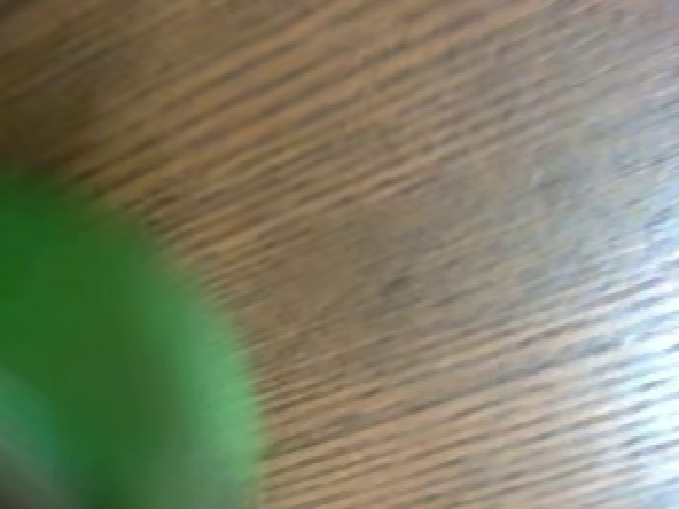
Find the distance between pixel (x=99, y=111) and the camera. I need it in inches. about 3.9 inches
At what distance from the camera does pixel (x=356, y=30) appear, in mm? about 97 millimeters
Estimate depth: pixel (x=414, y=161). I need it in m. about 0.102 meters
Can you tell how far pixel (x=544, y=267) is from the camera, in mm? about 107 millimeters
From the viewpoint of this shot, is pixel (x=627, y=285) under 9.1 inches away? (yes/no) yes
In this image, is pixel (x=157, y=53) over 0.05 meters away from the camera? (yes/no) yes
